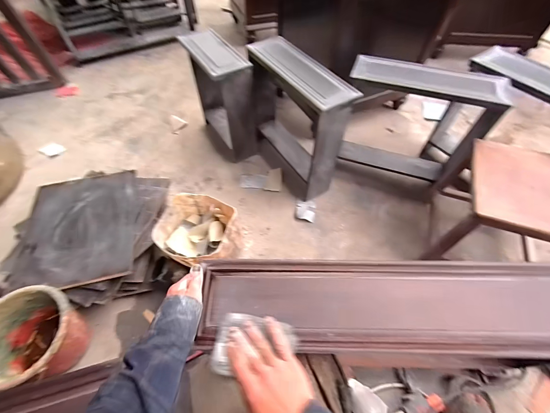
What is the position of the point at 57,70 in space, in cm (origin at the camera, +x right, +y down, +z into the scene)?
(-117.5, -73.1, 141.4)

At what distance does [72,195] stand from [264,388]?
0.868 m

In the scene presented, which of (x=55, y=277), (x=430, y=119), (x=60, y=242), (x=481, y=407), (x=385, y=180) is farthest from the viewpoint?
(x=430, y=119)

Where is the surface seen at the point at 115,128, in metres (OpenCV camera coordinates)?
(-0.784, -0.382, 1.290)

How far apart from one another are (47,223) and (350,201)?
100.8cm

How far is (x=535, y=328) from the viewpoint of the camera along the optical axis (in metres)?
0.439

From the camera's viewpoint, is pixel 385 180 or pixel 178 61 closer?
pixel 385 180

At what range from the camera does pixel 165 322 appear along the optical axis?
1.179 ft

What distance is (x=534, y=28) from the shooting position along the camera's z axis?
138.4 cm

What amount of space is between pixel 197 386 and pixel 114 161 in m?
0.942

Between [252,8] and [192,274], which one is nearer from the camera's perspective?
[192,274]

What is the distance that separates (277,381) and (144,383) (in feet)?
0.514

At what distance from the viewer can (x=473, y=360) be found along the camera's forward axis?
67.6cm

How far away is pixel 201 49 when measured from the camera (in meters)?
0.922

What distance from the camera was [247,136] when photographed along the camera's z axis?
1062 millimetres

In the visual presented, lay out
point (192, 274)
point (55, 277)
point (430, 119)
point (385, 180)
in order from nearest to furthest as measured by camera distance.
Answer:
point (192, 274) → point (55, 277) → point (385, 180) → point (430, 119)

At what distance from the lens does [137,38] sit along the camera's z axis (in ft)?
5.949

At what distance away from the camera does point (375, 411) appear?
64.2 cm

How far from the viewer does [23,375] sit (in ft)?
1.785

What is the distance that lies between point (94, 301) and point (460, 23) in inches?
79.05

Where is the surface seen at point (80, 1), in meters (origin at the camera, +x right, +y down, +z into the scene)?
(-1.465, -1.535, 1.982)

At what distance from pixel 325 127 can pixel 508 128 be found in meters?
1.057
